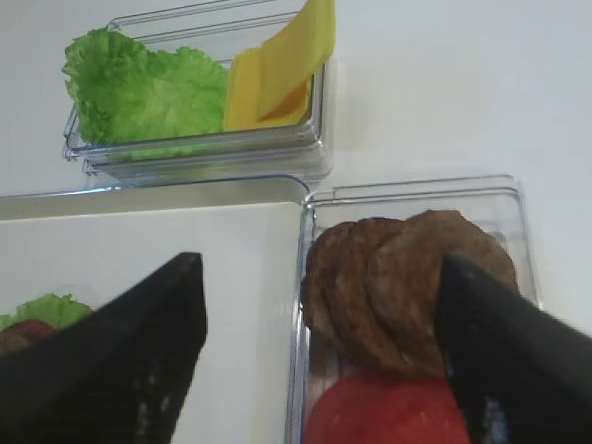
**Question:** Checking: how far is the red tomato slice at (341, 414) from my camera right now in m?
**Answer:** 0.263 m

**Question:** How far does the TCP still need to travel forward to reach the level of the brown patty at (403, 281) in m?
**Answer:** 0.120 m

**Question:** What is the two-direction offset between the gripper axis and the red tomato slice at (341, 414) in m?
**Answer:** right by 0.011 m and down by 0.141 m

**Question:** Is the brown patty at (403, 281) positioned to the left or right of the gripper in this frame?
**Answer:** right

